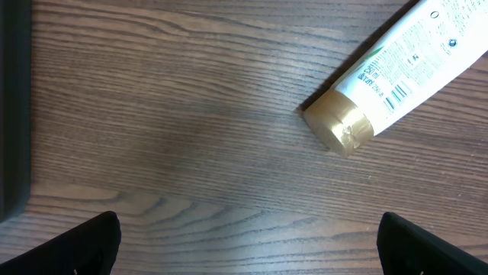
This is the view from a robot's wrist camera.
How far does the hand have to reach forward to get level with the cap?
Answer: Projected onto the approach axis, the distance from the fingertips to the cap comes to 9.0 centimetres.
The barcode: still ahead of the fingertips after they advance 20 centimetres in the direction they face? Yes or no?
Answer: No.
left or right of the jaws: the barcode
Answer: Relative to the gripper, the barcode is on the right.
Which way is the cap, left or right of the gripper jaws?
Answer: From the hand's current position, the cap is to the right.
